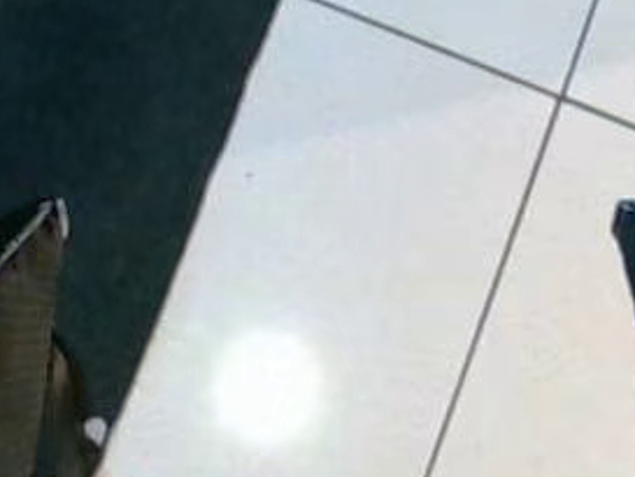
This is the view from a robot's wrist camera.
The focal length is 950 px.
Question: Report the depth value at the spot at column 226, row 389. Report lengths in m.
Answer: 0.716 meters

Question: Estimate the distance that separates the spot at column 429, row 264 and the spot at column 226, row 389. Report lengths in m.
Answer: 0.178 meters

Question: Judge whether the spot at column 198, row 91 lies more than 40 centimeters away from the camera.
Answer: yes

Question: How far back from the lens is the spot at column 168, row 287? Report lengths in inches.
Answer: 28.4 inches

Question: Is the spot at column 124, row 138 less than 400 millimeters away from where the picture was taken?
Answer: no

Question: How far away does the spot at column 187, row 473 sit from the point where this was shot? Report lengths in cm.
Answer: 71.8 centimeters

